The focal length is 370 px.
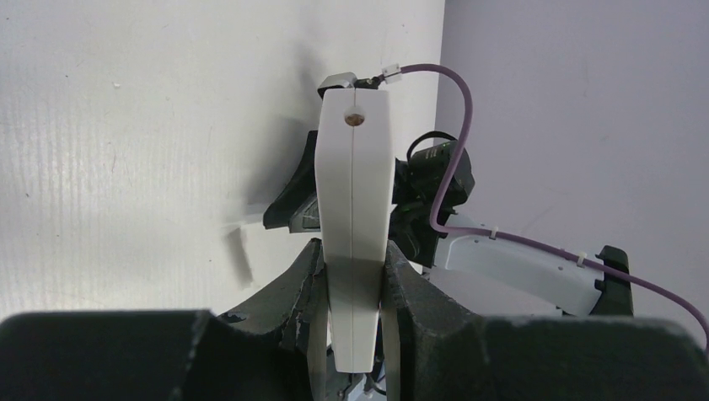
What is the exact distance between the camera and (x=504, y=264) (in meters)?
0.411

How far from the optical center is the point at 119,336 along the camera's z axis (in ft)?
0.097

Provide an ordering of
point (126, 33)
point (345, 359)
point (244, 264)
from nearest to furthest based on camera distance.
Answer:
point (345, 359)
point (126, 33)
point (244, 264)

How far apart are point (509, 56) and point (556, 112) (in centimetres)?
15.9

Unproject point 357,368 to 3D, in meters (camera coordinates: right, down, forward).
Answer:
(0.001, 0.074, 0.155)

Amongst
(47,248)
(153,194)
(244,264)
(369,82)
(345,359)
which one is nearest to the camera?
(345,359)

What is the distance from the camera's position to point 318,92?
0.418 metres

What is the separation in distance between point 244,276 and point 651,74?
0.802m

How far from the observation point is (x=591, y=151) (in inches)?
28.13

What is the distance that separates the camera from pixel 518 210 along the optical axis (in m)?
0.791

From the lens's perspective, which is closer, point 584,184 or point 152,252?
point 152,252

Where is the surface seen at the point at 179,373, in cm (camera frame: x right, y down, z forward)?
(-1.6, 1.5, 3.1)

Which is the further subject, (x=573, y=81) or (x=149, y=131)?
(x=573, y=81)

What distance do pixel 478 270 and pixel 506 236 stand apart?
0.053 meters

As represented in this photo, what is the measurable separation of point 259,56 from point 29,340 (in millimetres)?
349

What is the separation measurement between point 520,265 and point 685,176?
51.1 cm

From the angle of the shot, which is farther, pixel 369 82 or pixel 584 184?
pixel 584 184

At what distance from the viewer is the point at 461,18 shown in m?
0.808

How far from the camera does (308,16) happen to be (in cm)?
39.2

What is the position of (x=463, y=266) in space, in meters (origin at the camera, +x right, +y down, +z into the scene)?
(0.135, 0.082, 0.438)

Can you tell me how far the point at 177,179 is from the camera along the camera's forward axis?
0.926ft

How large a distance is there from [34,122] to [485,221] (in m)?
0.800

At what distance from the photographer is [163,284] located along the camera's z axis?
0.284m
